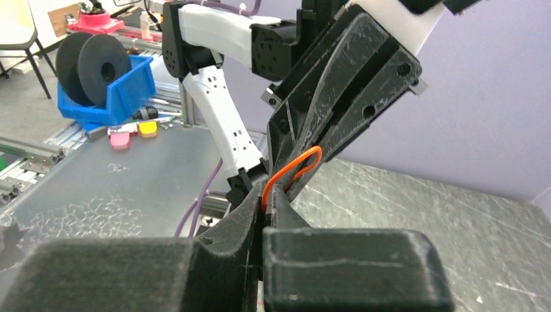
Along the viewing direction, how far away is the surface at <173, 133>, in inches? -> Approx. 30.7 inches.
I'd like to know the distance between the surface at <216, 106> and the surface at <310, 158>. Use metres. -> Approx. 0.360 metres.
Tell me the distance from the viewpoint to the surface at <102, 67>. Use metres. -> Approx. 0.762 metres.
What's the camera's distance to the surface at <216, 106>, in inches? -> Approx. 19.2 inches.
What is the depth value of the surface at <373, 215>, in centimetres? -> Approx. 66.3 centimetres.
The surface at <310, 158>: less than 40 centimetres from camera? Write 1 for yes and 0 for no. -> 1
